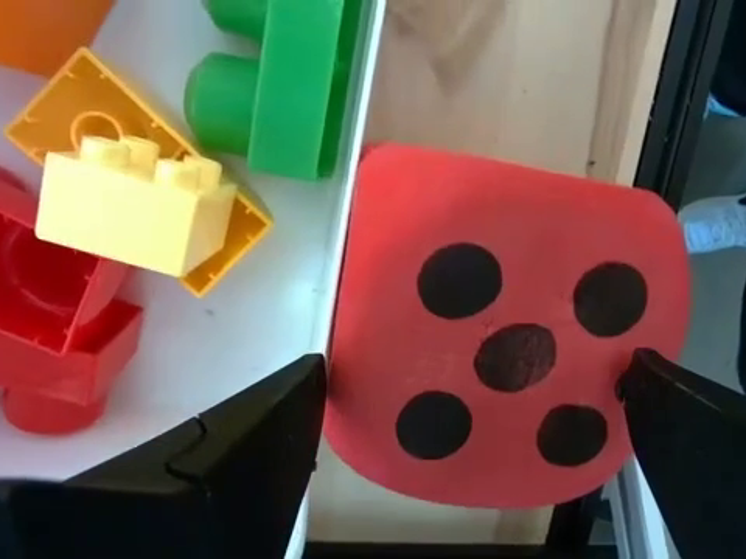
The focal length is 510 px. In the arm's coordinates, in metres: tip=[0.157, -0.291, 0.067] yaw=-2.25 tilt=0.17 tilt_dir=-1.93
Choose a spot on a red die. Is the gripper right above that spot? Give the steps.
Red die: pixel (508, 365)
Spot straight below the gripper: (473, 371)
Gap right in the image ~ 0.007 m
Gap up in the image ~ 0.003 m
Image right, in the arm's axes = (cos(yaw), sin(yaw)) = (cos(-2.25), sin(-2.25)) = (-0.628, -0.778)
Image up, in the arm's axes = (-sin(yaw), cos(yaw)) = (0.778, -0.628)
Move = gap right * image right + gap up * image up = 0.007 * (-0.628, -0.778) + 0.003 * (0.778, -0.628) = (-0.002, -0.007) m
Goal = tip + move = (0.157, -0.291) + (-0.002, -0.007) = (0.155, -0.298) m
Length of the move = sqrt((-0.002)**2 + (-0.007)**2) = 0.007 m
Lined up (within 0.02 m)? 0.007 < 0.02, so yes
